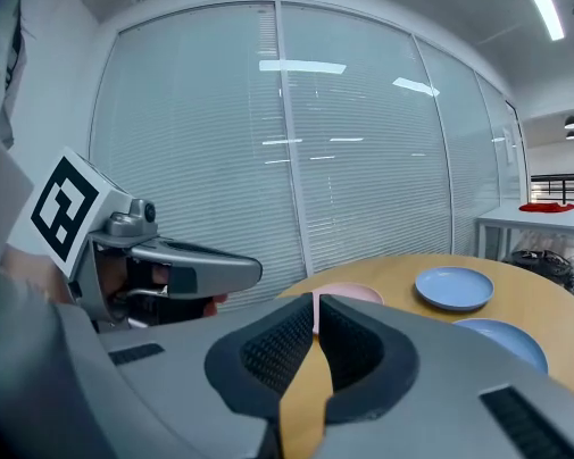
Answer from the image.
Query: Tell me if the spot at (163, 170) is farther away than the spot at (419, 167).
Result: no
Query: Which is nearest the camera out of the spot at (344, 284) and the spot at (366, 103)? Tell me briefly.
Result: the spot at (344, 284)
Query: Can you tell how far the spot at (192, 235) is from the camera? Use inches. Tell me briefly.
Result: It's roughly 29.4 in from the lens.
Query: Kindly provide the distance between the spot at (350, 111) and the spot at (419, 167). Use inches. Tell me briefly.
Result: Somewhere around 22.1 in.
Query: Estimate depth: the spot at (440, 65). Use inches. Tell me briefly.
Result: It's 27.5 in away.
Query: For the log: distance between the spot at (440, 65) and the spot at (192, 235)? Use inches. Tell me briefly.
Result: Looks like 86.9 in.
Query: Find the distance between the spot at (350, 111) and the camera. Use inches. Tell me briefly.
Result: The depth is 28.6 in.
